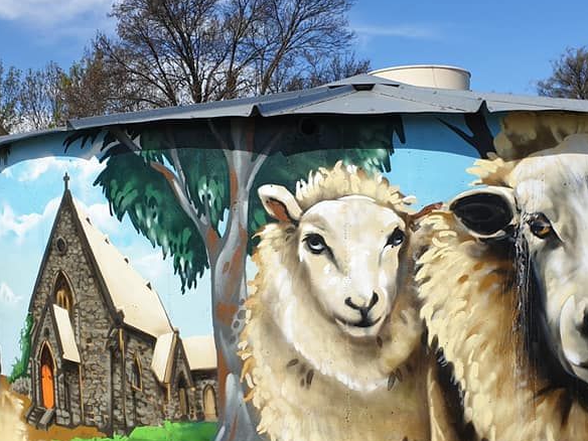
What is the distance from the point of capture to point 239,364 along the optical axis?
4882 millimetres

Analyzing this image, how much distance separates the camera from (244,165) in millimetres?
4882

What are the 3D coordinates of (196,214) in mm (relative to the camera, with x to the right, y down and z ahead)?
(-630, -33, 4978)

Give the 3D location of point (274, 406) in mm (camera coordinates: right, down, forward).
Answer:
(-126, 1193, 4826)

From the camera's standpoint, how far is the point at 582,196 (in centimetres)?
493

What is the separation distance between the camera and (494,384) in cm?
486

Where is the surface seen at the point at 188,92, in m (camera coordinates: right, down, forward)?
(-4.61, -5.61, 34.01)

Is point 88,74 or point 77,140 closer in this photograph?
point 77,140

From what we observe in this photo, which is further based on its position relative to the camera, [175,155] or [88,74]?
[88,74]

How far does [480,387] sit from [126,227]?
102 inches

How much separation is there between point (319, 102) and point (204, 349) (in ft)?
5.93

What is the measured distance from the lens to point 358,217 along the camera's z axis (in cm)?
480

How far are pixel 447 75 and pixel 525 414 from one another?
11.9ft

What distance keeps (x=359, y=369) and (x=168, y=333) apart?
1.30 meters

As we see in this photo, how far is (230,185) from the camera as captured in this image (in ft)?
16.1

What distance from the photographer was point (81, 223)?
212 inches

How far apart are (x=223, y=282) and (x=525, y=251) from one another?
1975 millimetres

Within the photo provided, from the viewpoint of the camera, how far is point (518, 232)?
4.90m

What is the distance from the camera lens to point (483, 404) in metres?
4.85

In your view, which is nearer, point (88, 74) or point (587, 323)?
point (587, 323)

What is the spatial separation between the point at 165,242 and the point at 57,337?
1273 millimetres
